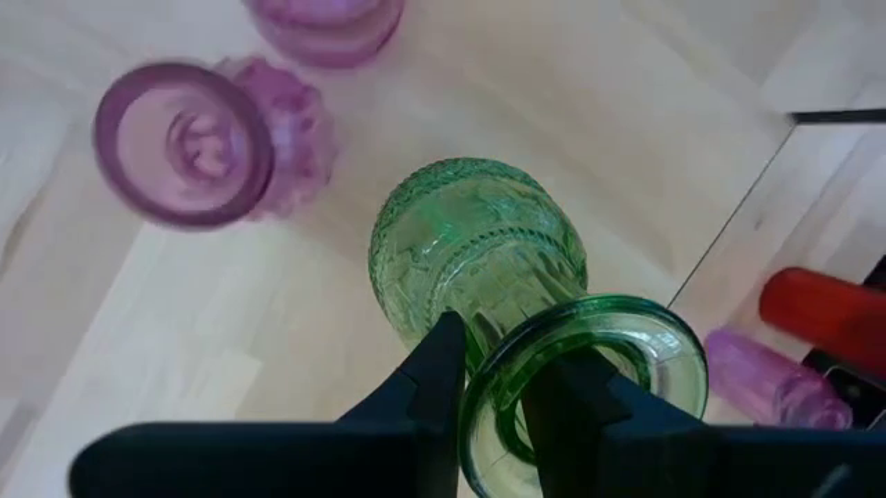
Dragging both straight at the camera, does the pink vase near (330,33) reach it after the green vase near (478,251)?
yes
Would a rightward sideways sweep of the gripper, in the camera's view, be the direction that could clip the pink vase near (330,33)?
no
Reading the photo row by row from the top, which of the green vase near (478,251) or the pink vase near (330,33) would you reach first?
the pink vase
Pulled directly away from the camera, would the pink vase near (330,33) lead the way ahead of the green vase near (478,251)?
yes
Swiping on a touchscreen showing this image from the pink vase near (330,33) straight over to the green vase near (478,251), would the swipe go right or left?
right
